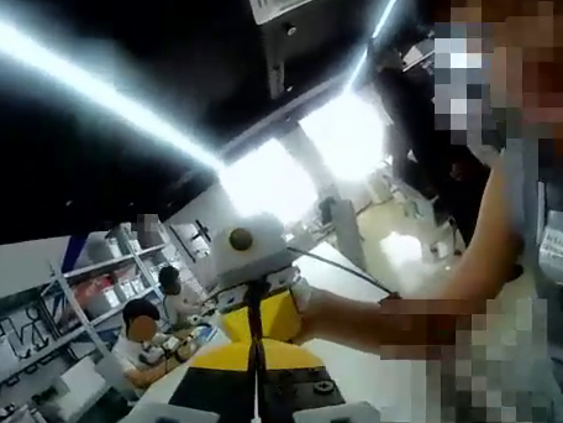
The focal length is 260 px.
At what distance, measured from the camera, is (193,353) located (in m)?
1.21

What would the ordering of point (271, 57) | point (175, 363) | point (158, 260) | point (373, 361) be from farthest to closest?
1. point (158, 260)
2. point (271, 57)
3. point (175, 363)
4. point (373, 361)

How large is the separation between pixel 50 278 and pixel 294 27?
133.09 inches

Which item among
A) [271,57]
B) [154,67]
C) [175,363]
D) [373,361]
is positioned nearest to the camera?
[373,361]

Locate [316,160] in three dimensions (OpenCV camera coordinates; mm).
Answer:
(700, -1016, 5108)

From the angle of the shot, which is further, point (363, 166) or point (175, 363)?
point (363, 166)

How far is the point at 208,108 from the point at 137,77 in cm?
135.9

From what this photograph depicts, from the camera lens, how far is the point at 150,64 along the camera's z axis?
6.001ft

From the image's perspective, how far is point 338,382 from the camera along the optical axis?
477 millimetres

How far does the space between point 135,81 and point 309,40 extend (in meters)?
2.24

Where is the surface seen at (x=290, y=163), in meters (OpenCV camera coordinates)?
(0.186, -0.943, 5.152)

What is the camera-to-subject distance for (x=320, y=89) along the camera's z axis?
4556 millimetres

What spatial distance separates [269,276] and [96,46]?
205.2 centimetres

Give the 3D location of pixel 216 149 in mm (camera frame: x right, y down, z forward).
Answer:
(-1128, -1101, 4418)

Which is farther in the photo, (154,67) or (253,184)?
(253,184)

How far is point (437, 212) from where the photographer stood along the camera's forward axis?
174.7 cm

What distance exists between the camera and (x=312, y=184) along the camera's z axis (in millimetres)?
5091

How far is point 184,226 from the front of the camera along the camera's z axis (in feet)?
7.12

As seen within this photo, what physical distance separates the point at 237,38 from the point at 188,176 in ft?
9.53

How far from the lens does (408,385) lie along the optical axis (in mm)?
350

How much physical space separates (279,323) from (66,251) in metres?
3.89

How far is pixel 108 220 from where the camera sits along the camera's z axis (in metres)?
3.63

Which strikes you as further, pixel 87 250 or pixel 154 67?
pixel 87 250
